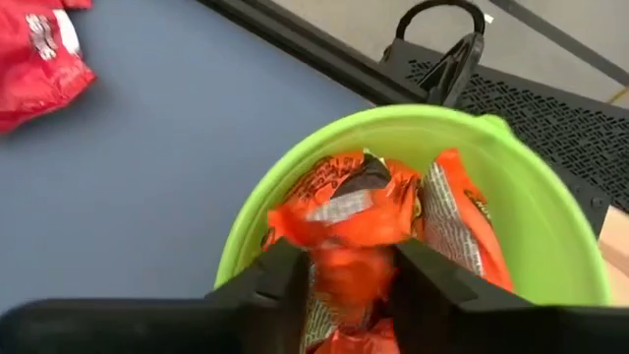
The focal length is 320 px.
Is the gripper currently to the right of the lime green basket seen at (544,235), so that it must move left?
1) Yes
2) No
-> 2
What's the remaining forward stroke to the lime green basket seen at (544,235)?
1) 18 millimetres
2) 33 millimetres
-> 1
